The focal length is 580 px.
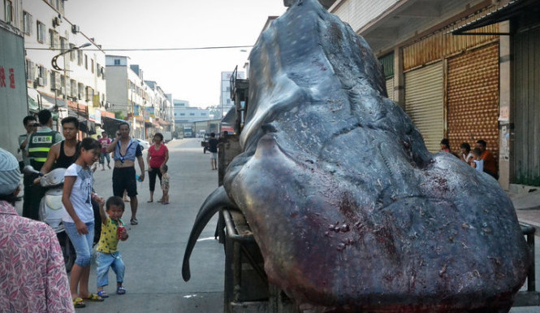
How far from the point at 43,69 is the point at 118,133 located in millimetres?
28089

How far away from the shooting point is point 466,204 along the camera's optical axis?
293 cm

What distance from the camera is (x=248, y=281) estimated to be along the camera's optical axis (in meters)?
3.88

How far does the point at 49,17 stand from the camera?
36779 mm

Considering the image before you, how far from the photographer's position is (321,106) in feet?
12.5

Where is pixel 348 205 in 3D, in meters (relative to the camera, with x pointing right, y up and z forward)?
(0.39, -0.24, 2.82)

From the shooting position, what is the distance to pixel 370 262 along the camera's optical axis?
8.55 ft

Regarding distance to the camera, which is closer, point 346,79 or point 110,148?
point 346,79

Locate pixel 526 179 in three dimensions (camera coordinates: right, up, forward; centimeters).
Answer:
(526, -46, 1163)

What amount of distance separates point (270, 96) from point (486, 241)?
2262 mm

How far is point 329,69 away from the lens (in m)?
4.32

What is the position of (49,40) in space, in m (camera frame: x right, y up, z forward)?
(-13.93, 7.34, 37.27)

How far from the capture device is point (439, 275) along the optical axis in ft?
8.36

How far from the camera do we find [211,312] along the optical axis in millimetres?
4859

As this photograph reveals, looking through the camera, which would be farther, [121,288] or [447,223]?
[121,288]

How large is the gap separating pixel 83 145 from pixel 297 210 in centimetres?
311

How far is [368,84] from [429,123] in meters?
12.7

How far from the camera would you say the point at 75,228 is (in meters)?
5.20

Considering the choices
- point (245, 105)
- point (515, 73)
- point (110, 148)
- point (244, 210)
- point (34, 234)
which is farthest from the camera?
point (515, 73)

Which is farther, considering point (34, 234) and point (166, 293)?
point (166, 293)

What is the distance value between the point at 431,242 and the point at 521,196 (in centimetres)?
944

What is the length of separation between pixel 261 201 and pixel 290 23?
2650 millimetres

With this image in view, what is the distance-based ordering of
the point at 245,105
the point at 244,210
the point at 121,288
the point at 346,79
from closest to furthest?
the point at 244,210 → the point at 346,79 → the point at 121,288 → the point at 245,105
